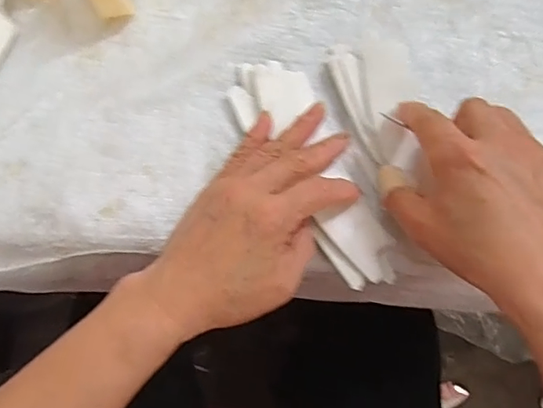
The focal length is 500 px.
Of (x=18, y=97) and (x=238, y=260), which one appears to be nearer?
(x=238, y=260)

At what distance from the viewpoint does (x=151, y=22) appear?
351 millimetres

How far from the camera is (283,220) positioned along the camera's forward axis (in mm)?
265

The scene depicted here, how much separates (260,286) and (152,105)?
0.151 m

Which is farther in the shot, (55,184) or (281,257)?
(55,184)

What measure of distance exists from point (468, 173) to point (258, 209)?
10.9 centimetres

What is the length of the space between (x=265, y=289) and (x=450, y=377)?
0.874 metres

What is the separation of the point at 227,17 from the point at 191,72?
0.052 meters

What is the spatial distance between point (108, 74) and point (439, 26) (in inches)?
9.72

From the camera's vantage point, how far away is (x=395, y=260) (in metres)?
0.323

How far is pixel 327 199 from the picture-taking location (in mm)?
283

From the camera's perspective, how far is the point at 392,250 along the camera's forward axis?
1.059ft

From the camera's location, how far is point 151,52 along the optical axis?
347 millimetres

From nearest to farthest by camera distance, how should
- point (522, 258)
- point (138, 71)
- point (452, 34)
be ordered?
point (522, 258) < point (138, 71) < point (452, 34)

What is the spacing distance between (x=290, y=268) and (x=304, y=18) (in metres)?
0.193

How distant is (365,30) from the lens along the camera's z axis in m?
0.366

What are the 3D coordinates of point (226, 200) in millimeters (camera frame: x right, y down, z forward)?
(-25, -2, 271)

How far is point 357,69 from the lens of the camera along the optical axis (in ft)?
1.135

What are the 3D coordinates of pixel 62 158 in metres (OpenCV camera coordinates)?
(-0.138, -0.030, 0.316)

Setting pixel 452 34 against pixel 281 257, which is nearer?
pixel 281 257

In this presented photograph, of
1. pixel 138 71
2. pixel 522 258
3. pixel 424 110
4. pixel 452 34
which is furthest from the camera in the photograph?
pixel 452 34

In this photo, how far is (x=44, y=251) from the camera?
11.95 inches

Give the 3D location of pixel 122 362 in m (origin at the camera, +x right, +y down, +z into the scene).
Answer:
(-0.076, 0.080, 0.252)
